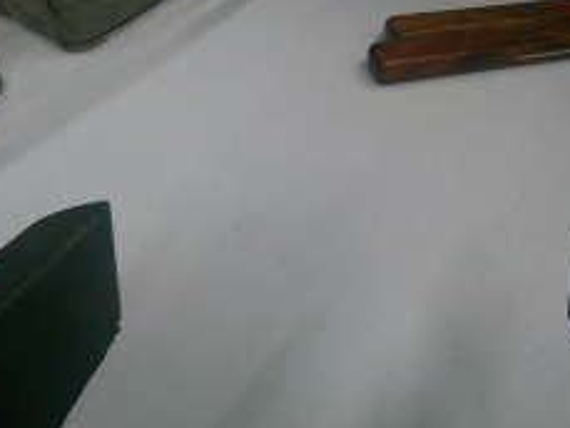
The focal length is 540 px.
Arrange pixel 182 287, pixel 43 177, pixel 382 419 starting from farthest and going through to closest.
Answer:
1. pixel 43 177
2. pixel 182 287
3. pixel 382 419

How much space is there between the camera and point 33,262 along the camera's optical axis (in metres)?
0.074

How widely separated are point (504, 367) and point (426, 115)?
0.093 m

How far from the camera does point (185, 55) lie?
8.37 inches

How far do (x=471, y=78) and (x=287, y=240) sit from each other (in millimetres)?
104

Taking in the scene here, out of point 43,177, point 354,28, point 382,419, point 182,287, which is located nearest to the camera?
point 382,419

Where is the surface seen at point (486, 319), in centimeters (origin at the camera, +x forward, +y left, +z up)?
(14.3, -5.4, -2.8)

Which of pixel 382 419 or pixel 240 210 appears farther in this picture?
pixel 240 210

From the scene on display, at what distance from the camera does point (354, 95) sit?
19.9 centimetres

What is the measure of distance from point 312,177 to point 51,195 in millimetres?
82

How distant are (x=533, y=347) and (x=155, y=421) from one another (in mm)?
96

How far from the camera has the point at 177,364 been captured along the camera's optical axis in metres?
0.135

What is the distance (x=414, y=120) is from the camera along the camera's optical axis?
19.0 cm

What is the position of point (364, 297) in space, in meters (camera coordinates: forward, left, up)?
(0.147, -0.022, -0.022)

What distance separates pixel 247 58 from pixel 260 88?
1.9 cm

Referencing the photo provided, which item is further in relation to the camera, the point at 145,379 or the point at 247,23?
the point at 247,23

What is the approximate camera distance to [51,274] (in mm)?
74

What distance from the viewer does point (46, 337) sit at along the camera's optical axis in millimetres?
74

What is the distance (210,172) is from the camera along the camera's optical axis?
0.573 feet

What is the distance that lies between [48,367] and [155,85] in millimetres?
145

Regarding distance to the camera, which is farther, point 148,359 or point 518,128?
point 518,128

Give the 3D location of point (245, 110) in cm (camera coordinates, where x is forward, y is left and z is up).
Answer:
(19.3, 1.4, 3.7)

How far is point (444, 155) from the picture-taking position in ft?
0.591
